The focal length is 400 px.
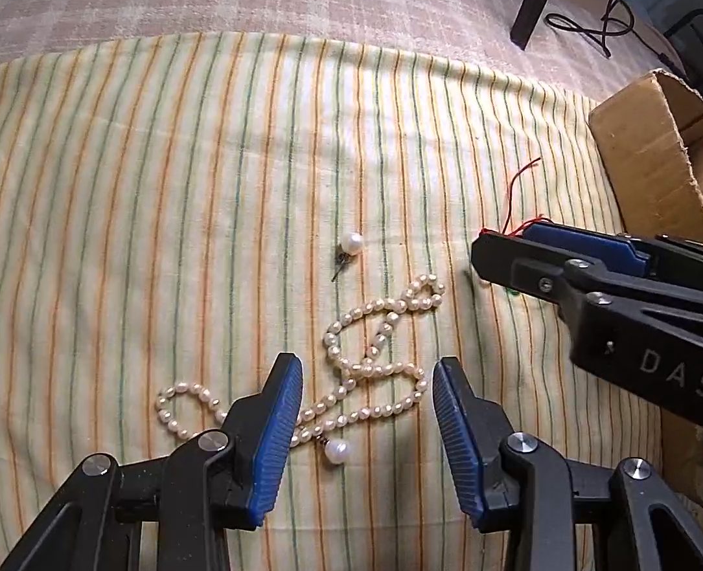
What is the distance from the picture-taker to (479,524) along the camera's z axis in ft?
0.22

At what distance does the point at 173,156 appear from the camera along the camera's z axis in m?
0.13

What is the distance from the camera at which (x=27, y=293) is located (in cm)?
10.6

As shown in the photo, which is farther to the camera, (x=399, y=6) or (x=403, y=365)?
(x=399, y=6)

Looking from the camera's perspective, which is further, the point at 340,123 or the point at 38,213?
the point at 340,123

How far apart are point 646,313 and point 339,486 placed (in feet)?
0.36

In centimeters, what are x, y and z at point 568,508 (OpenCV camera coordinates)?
(3.8, 4.1, 5.6)

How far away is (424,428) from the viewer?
13.9 cm

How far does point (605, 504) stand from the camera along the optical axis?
0.203 ft

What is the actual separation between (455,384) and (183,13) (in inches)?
7.82

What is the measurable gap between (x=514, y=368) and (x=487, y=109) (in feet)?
0.43

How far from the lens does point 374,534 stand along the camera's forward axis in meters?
0.12

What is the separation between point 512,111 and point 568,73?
0.10m

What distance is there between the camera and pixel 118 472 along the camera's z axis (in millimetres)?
69

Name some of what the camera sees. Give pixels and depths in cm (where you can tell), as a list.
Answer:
- loose pearl (339, 449): 12.5 cm
- striped cloth (72, 245): 11.5 cm
- pearl necklace (363, 375)
- pin (354, 243): 14.4 cm

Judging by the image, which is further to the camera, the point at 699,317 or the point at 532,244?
the point at 532,244

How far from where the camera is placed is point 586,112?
21.6 cm

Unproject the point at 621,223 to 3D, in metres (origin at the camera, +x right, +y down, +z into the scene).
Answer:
(0.165, -0.036, 0.203)
